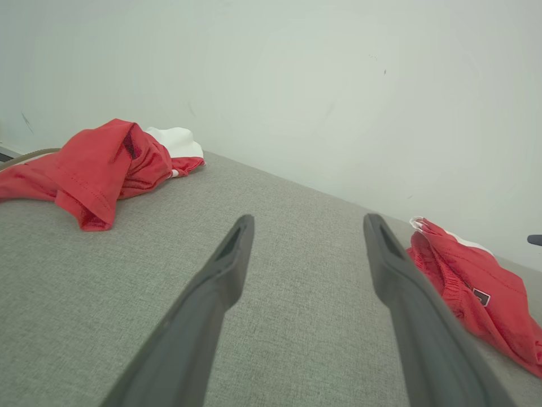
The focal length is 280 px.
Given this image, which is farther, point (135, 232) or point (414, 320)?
point (135, 232)

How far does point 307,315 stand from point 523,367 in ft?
0.787

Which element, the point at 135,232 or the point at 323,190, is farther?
the point at 323,190

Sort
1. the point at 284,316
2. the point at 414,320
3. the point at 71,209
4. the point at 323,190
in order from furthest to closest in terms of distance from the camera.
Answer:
the point at 323,190 > the point at 71,209 > the point at 284,316 > the point at 414,320

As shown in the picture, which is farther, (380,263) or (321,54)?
(321,54)

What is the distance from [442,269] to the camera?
284mm

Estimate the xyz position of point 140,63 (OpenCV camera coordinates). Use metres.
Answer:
(-0.304, -0.330, 0.707)

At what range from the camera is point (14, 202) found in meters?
0.314

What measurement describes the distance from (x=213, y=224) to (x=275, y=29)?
48.9 centimetres

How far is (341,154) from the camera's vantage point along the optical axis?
2.189ft

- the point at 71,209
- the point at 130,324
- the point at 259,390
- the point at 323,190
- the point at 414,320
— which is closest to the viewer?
the point at 414,320

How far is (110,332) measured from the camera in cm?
21.5

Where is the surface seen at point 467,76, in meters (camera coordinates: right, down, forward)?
(0.418, -0.272, 0.545)

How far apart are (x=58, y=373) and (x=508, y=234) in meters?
0.873

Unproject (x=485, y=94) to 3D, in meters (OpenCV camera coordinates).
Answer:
(0.463, -0.238, 0.546)

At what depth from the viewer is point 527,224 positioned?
0.612 meters

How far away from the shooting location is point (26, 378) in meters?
0.184

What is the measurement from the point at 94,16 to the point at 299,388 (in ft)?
2.826

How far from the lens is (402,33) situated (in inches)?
21.72

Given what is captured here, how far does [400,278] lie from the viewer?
0.070 metres

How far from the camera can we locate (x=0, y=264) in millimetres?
245

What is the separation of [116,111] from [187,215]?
57.8cm

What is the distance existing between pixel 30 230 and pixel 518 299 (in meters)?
0.474
